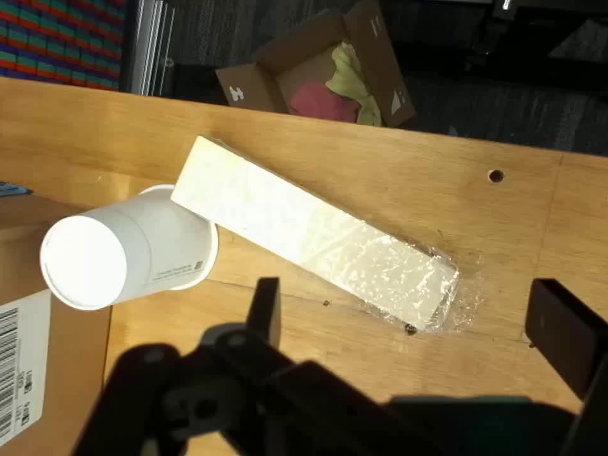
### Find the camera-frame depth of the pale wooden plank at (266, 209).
roughly 13.3 inches

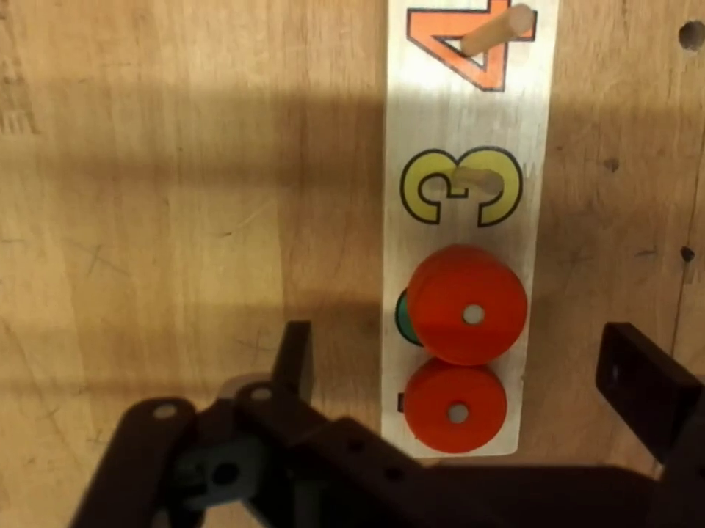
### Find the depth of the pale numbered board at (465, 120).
roughly 6.9 inches

